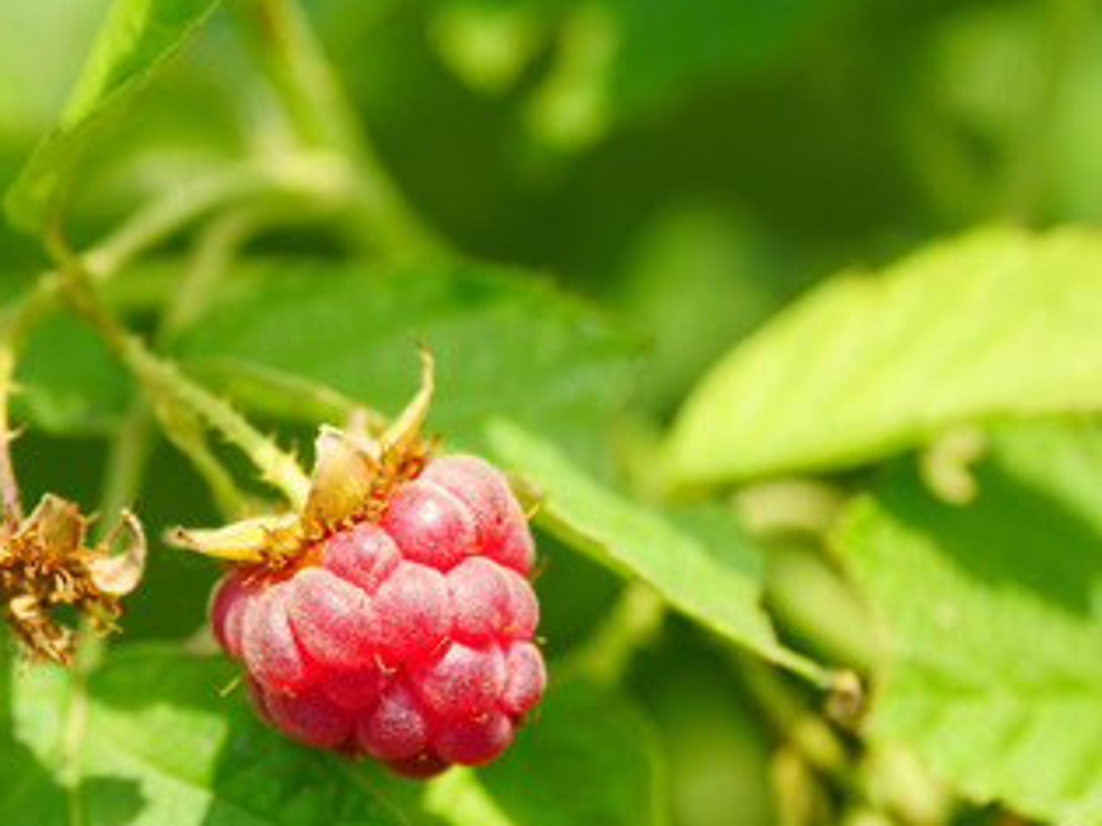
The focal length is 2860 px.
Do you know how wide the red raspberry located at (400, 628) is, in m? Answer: 0.017 m.
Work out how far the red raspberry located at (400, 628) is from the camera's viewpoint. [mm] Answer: 150 mm.
